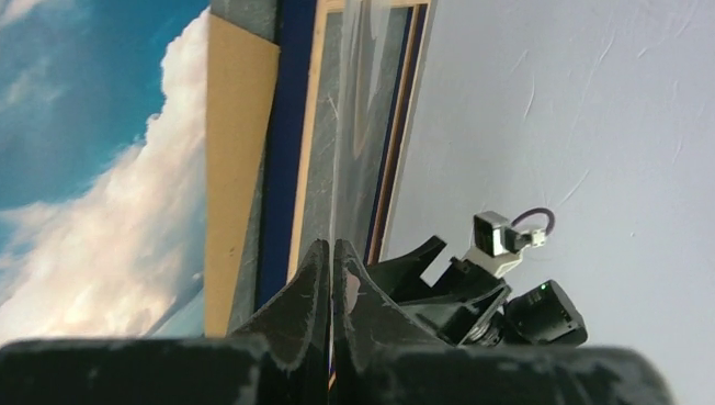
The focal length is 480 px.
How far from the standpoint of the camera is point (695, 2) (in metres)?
0.62

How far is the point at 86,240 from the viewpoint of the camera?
0.15 meters

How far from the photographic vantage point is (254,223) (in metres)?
0.29

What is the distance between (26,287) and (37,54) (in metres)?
0.07

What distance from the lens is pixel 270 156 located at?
0.28 m

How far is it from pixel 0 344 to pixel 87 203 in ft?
0.15

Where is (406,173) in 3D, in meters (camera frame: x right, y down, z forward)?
(0.083, -0.050, 0.826)

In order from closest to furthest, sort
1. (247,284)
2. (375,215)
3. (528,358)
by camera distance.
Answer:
(528,358)
(247,284)
(375,215)

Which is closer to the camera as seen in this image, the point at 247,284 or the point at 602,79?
the point at 247,284

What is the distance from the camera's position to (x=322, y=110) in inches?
13.74

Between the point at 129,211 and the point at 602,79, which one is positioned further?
the point at 602,79

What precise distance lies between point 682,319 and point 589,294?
13.7 centimetres

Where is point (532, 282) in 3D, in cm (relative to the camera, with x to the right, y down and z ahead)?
(29.8, 13.6, 82.8)

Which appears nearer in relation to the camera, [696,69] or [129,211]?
[129,211]

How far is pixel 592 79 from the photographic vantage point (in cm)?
68.6

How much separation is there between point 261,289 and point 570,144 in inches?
22.96

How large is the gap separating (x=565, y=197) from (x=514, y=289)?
18.7 cm

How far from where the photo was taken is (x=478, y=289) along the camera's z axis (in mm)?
477

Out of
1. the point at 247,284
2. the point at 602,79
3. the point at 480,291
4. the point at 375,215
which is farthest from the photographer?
the point at 602,79

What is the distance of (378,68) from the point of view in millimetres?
474

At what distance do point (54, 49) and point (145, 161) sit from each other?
0.06m

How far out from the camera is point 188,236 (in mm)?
212

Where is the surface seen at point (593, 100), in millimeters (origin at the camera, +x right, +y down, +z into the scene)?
(343, -149, 696)
